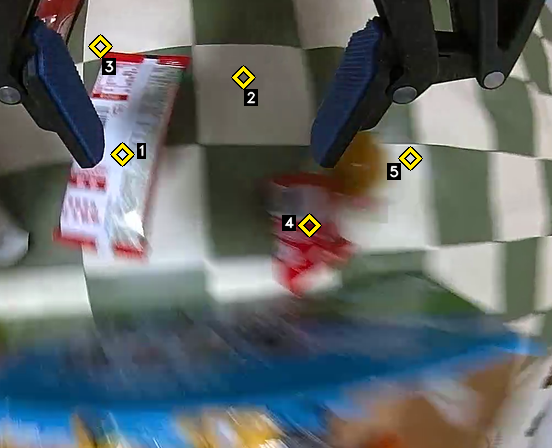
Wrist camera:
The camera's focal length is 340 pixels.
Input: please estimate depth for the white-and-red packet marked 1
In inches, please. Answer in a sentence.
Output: I'd estimate 7.2 inches.
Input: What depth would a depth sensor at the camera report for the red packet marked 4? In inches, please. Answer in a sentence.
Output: It's about 7.8 inches away.
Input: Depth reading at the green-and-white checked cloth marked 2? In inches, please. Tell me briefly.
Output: 7.9 inches.
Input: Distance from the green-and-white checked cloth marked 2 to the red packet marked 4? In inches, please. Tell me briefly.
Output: Somewhere around 4.0 inches.
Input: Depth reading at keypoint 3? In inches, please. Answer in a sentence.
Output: It's about 7.2 inches away.
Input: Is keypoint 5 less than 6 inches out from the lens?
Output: nope
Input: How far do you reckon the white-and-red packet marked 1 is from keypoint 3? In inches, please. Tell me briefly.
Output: Estimated: 3.3 inches.
